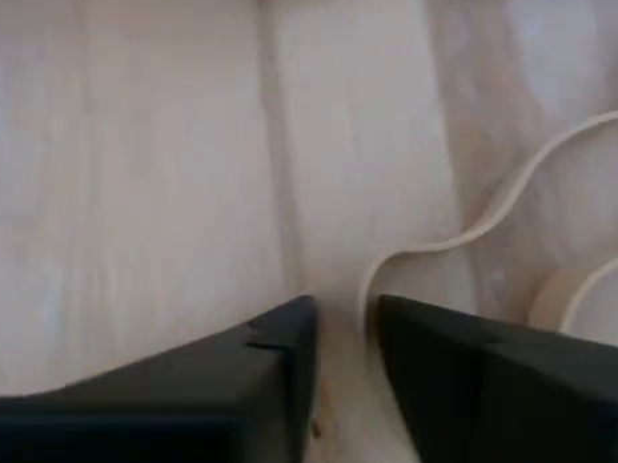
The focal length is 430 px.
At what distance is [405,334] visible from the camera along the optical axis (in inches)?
3.15

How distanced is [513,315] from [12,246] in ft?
0.401

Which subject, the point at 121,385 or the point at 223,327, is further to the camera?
the point at 223,327

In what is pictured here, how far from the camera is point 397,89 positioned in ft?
0.353

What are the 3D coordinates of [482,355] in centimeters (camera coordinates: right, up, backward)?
(2.3, -1.6, -5.7)

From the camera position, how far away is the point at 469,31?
0.110 metres

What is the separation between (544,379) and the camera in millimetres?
46

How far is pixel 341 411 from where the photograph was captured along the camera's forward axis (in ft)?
0.326

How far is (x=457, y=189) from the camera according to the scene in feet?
0.344

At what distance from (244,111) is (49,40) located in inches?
2.15

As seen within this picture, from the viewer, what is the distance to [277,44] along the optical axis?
108 mm

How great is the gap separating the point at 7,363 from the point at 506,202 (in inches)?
4.90

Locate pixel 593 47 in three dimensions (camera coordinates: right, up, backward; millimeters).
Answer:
(72, 47, -110)

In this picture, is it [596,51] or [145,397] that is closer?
[145,397]

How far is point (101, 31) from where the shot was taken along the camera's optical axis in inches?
4.28

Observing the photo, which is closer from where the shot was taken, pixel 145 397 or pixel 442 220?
pixel 145 397

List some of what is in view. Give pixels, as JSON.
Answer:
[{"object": "tan band", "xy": [368, 274]}]

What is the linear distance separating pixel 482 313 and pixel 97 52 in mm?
115
